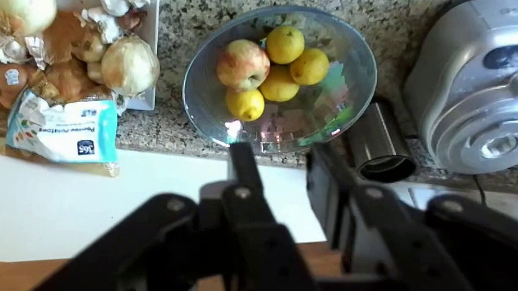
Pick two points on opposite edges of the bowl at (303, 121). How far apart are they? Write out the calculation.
Actual size: about 28.9 cm
Opposite edges: (183, 85), (376, 74)
Apparent size = sqrt((376 - 183)^2 + (85 - 74)^2) = 193 px
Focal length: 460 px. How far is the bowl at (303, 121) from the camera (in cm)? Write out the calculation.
Depth = focal length * actual size / apparent size = 460 * 28.9 / 193 = 68.9 cm
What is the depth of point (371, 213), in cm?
12.0
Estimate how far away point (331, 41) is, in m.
0.710
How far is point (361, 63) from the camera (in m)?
0.690
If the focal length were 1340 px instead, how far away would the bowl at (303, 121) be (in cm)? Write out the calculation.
Depth = focal length * actual size / apparent size = 1340 * 28.9 / 193 = 200.7 cm
